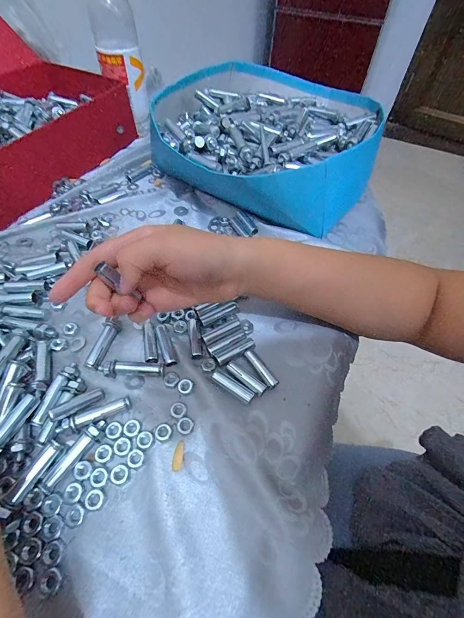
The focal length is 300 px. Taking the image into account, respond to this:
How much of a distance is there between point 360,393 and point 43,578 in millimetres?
1044

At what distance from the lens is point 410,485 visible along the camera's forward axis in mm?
355

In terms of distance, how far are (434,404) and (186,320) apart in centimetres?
106.6

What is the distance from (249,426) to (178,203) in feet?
0.985

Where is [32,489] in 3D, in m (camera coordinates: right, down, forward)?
(-0.140, 0.127, 0.208)

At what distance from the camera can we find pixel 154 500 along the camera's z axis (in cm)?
21.1

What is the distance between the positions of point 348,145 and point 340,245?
116 mm

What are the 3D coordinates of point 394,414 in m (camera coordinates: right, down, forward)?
(0.557, 0.359, 1.013)

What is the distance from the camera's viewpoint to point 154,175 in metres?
0.434

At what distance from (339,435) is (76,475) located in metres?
0.936

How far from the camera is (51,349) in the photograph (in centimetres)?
26.9

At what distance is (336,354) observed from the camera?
288 mm

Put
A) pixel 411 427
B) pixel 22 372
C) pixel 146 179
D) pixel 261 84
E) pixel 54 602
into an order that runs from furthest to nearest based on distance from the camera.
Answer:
1. pixel 411 427
2. pixel 261 84
3. pixel 146 179
4. pixel 22 372
5. pixel 54 602

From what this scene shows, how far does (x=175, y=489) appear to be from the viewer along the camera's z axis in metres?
0.216

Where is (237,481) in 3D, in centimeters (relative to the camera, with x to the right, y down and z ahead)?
(0.4, 12.7, 21.8)

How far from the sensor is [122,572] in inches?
7.48

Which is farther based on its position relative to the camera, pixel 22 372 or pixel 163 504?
pixel 22 372

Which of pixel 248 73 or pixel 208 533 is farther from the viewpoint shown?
pixel 248 73

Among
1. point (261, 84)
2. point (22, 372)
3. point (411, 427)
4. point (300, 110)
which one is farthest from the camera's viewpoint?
point (411, 427)

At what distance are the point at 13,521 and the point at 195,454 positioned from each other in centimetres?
12.5

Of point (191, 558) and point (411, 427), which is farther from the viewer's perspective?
point (411, 427)

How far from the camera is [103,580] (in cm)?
18.7

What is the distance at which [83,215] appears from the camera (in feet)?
1.222
